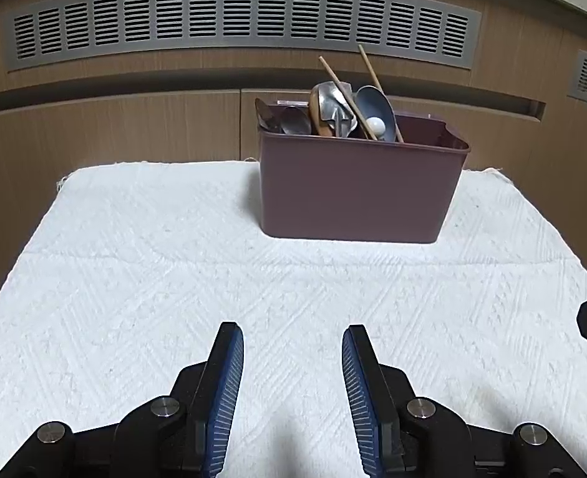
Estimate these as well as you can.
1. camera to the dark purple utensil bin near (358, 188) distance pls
33.0 centimeters
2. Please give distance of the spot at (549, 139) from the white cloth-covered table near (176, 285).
57.5 centimeters
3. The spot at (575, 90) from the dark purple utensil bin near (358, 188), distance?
44.5 centimeters
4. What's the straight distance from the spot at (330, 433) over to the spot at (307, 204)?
19.7 centimeters
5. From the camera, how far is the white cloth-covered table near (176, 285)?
30.3 centimeters
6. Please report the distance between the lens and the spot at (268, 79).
42.6 centimeters
